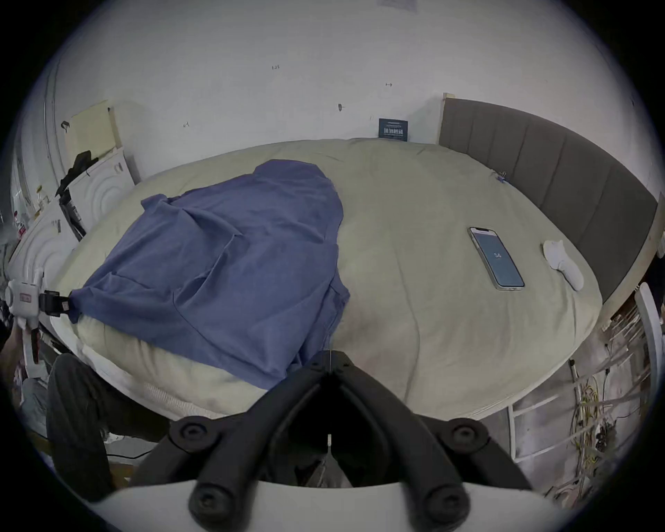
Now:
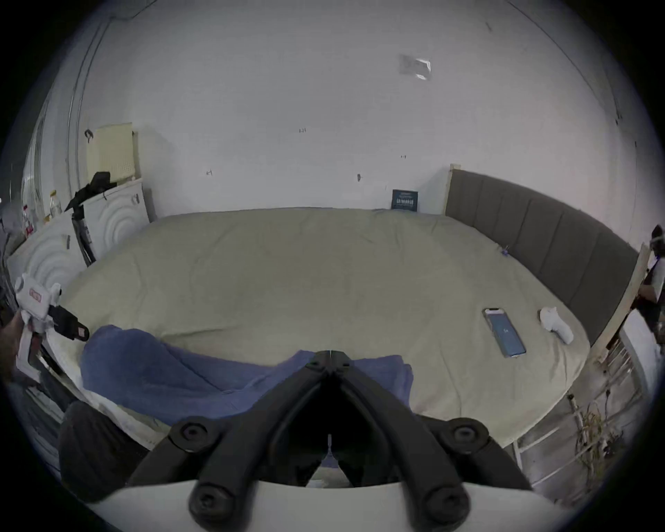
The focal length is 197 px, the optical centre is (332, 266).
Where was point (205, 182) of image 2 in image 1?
[183, 135]
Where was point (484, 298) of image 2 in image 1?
[471, 219]
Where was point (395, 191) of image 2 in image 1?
[381, 120]
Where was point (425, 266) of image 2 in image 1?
[399, 181]
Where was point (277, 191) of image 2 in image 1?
[255, 130]
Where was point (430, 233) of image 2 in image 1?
[414, 156]
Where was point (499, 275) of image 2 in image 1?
[491, 198]
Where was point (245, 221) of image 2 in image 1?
[220, 162]
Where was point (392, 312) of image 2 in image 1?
[345, 222]
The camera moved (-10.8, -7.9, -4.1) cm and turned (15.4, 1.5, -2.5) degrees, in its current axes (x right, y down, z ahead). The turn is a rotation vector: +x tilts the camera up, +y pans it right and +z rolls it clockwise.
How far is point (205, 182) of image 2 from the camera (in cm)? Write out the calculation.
Match in image 1: (183, 135)
Lens distortion: too large to triangulate
Depth ~ 107.1 cm
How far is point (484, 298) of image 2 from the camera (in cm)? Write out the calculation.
Match in image 1: (471, 219)
Lens distortion: too large to triangulate
Depth ~ 40.6 cm
